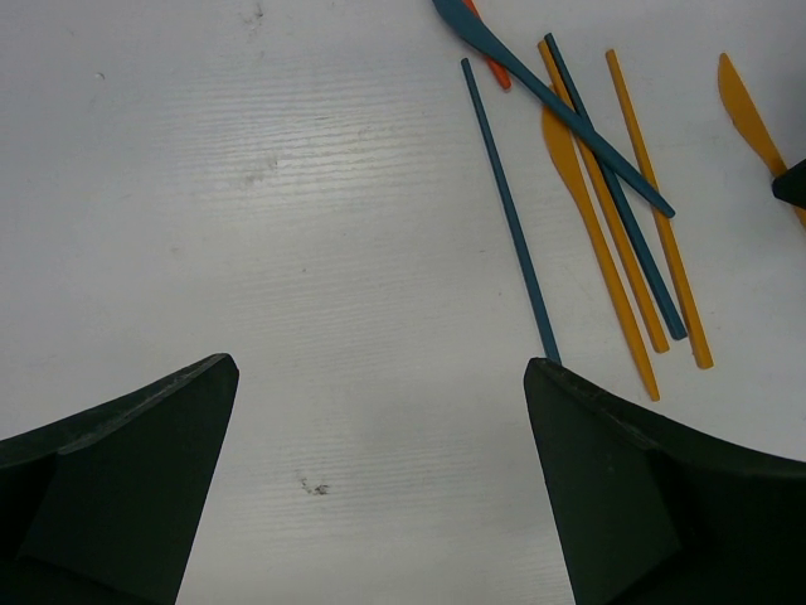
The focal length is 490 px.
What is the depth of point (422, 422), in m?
0.289
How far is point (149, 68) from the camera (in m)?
0.275
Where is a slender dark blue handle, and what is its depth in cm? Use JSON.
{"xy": [542, 315], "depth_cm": 28.1}
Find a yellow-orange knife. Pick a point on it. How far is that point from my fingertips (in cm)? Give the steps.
Where the fingertips would meet: pixel (379, 366), depth ≈ 14.9 cm
Yellow-orange knife: pixel (558, 138), depth ≈ 27.4 cm
Ahead = object depth - fingertip depth = 27.4 - 14.9 = 12.5 cm
Right of the fingertips ≈ 9.5 cm
Down from the fingertips ≈ -11.3 cm
Total distance = √(ahead² + right² + down²) = √(12.5² + 9.5² + (-11.3)²) = 19.3 cm
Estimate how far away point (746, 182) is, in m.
0.276
